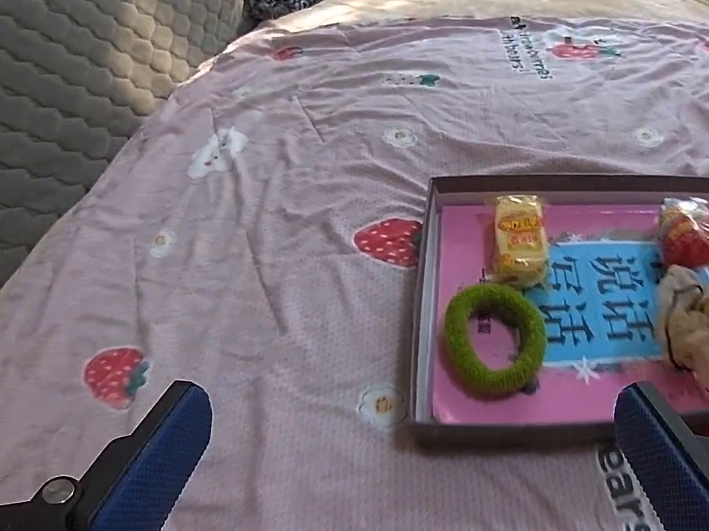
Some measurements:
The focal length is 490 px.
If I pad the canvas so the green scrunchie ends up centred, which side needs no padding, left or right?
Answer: Left
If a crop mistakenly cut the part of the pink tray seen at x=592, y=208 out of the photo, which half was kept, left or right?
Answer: Left
